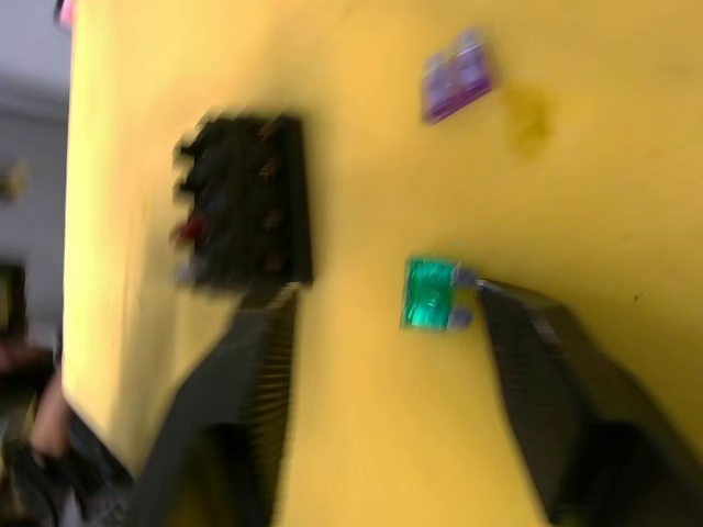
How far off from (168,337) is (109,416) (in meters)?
0.149

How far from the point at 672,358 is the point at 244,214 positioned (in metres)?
0.121

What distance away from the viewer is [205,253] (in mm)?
150

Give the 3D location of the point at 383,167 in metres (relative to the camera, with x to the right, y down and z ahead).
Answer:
(0.010, -0.028, 0.128)

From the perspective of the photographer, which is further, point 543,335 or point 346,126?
point 346,126

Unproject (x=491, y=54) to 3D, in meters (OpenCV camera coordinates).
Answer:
(0.034, -0.050, 0.103)

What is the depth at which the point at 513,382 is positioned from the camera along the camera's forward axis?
0.084 meters

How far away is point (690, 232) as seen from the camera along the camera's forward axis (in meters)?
0.071

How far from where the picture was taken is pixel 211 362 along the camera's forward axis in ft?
0.220

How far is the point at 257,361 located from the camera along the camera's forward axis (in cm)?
6.6

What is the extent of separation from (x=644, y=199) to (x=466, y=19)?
0.214ft

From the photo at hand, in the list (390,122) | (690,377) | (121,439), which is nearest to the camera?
(690,377)

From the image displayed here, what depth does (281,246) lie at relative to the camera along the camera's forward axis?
0.491 feet

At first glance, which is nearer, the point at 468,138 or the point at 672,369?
the point at 672,369

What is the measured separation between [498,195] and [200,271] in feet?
0.337

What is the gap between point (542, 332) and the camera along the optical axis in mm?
74

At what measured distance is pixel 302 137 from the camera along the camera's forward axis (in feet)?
0.525

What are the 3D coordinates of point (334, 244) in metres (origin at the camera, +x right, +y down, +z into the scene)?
(-0.005, -0.005, 0.143)

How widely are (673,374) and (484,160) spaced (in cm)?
5.8

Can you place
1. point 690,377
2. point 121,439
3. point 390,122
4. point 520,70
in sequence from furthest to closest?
point 121,439, point 390,122, point 520,70, point 690,377

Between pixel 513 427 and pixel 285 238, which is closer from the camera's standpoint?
pixel 513 427

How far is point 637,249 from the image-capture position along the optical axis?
0.250 feet

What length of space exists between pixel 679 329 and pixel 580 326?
1.6 cm
